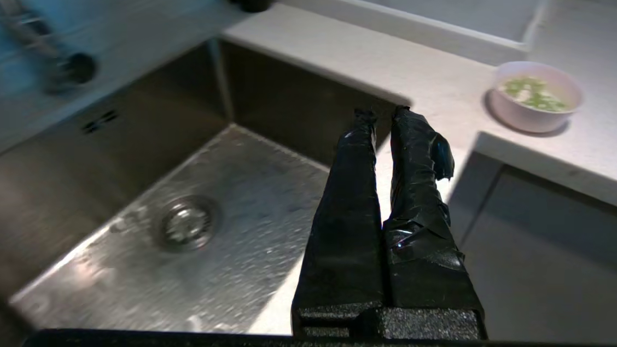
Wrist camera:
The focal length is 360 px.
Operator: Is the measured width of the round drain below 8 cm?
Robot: no
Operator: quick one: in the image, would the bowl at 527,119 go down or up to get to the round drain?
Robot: down
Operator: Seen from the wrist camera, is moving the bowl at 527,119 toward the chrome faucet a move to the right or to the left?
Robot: left
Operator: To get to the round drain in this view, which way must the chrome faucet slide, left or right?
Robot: right
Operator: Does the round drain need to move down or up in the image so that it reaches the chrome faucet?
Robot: up
